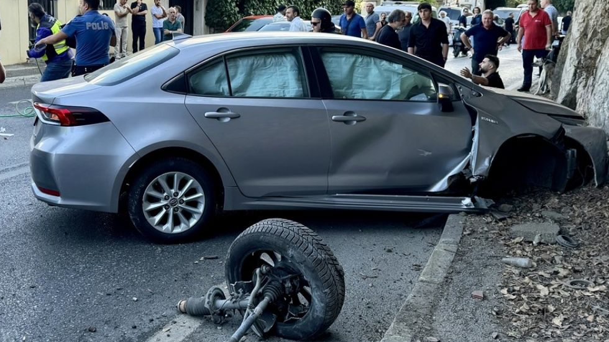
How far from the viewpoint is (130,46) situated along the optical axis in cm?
2559

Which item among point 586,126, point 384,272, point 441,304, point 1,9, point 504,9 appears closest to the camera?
point 441,304

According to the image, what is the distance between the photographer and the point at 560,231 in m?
6.67

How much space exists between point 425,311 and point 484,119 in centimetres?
253

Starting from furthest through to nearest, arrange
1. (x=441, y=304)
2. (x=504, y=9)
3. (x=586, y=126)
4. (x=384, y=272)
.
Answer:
(x=504, y=9), (x=586, y=126), (x=384, y=272), (x=441, y=304)

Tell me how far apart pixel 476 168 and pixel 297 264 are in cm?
288

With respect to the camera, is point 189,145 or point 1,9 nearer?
point 189,145

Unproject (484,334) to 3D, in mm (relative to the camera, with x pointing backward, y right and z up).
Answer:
(-4707, 1019, -929)

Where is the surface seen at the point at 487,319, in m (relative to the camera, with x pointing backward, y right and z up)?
(-4.92, 1.08, -0.88)

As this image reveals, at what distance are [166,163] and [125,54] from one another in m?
17.5

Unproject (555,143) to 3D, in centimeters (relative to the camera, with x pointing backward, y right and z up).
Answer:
(-730, 221, 24)

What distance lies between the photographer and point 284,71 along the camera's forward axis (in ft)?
21.9

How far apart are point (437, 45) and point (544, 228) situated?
6002 millimetres

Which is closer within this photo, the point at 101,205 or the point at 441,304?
the point at 441,304

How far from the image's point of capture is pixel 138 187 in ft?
20.5

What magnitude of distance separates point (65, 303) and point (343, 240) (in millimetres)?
2375

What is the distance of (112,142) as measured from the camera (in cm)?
613

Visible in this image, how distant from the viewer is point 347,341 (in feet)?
15.7

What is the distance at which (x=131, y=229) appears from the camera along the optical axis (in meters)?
6.83

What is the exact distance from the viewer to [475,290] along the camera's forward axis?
537cm

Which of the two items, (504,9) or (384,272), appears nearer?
(384,272)

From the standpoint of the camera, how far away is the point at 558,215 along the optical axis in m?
7.11

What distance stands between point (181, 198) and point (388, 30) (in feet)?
22.2
